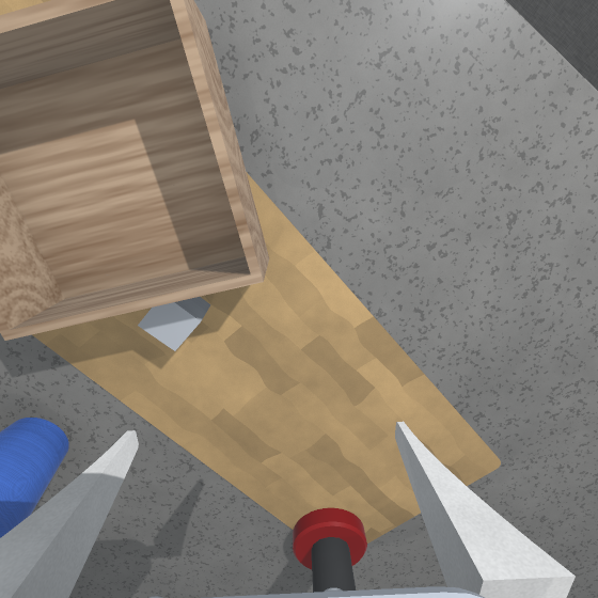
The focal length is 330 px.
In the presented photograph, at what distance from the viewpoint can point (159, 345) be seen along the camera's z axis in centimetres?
31.6

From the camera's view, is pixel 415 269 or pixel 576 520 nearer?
pixel 415 269

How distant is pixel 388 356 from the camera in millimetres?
326

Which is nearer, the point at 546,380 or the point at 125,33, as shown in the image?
the point at 125,33

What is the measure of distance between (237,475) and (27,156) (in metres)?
0.36

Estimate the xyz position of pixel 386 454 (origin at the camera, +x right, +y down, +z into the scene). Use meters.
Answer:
(0.098, 0.174, 0.371)

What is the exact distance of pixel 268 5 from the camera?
0.745 ft

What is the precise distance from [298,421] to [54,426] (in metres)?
0.26

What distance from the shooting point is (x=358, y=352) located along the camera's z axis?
0.32m

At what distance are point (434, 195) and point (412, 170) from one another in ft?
0.09

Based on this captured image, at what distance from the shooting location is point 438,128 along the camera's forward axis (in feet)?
0.84

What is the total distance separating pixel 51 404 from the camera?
0.34 meters

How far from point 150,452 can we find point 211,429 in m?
0.08

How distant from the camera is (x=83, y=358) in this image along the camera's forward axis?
1.048 ft

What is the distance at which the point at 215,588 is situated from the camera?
1.488ft

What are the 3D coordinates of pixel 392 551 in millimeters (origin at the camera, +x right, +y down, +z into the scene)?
(122, 331, 434)
